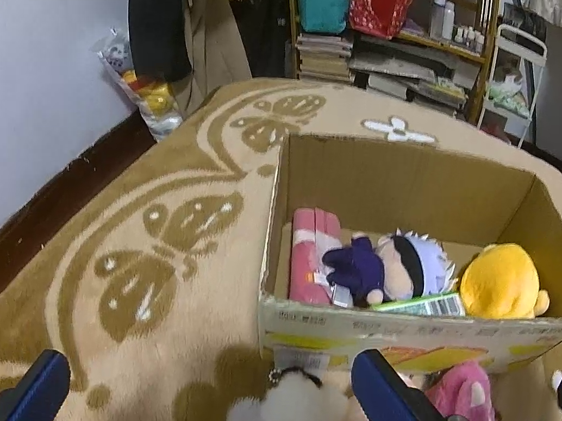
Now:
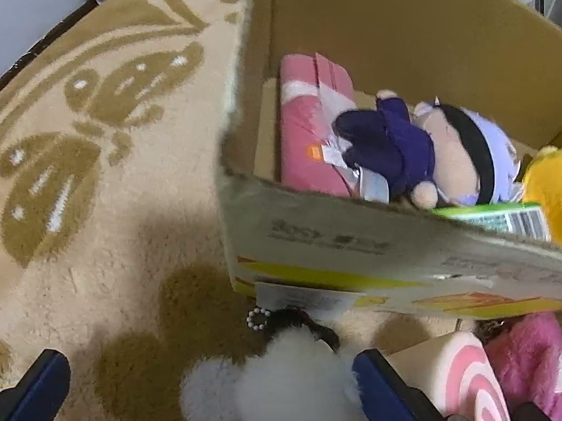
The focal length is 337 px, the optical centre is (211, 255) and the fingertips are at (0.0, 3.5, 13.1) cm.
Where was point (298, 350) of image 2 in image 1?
[297, 382]
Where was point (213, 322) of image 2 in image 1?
[248, 378]
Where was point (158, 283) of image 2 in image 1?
[215, 354]
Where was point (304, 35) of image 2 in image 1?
[308, 195]
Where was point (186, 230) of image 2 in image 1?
[233, 324]
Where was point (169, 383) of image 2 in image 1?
[220, 412]
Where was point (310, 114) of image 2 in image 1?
[308, 253]
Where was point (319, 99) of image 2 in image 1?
[315, 243]
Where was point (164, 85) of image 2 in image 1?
[217, 226]
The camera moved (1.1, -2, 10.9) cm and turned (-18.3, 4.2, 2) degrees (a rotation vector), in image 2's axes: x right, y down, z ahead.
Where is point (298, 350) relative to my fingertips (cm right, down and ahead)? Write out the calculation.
Same point in image 1: (297, 382)
Lens distortion: too large to triangulate
Estimated depth ≈ 10.9 cm
Right of the camera ≈ 3.0 cm
Down from the camera ≈ 3.3 cm
Offset = (right, down, depth) − fingertips = (3.0, 3.3, 10.9) − (0.0, 3.5, 13.1) = (3.0, -0.2, -2.2) cm
Between the fingers? maybe
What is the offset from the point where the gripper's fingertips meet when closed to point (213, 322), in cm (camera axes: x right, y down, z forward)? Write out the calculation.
Same point in image 1: (248, 378)
Lens distortion: too large to triangulate
Estimated depth ≈ 15.5 cm
Right of the camera = (x − centre x) × depth ÷ focal length = (213 − 211) × 15.5 ÷ 337 = 0.1 cm
Down from the camera = (y − centre y) × depth ÷ focal length = (322 − 255) × 15.5 ÷ 337 = 3.1 cm
Offset = (right, down, depth) − fingertips = (0.1, 3.1, 15.5) − (0.0, 3.5, 13.1) = (0.1, -0.4, 2.4) cm
Between the fingers? no
